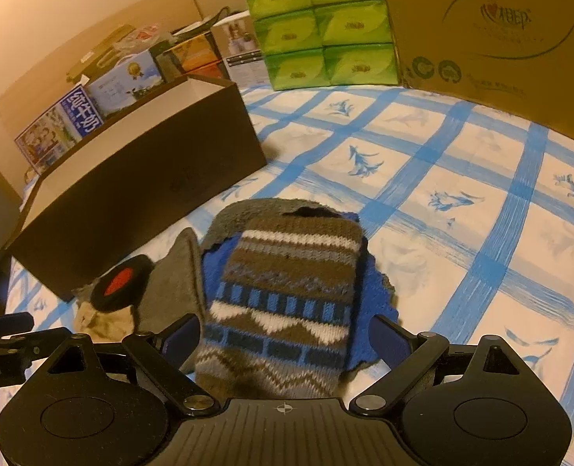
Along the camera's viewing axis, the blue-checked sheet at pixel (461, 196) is 25 centimeters out.
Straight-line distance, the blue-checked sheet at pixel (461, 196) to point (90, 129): 99 centimeters.
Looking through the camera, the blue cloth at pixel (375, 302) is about 19 centimeters away.
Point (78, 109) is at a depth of 69 centimeters.
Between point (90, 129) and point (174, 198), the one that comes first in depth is point (174, 198).
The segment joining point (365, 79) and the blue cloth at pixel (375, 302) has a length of 45 centimeters.
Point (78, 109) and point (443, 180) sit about 98 centimeters from each other.
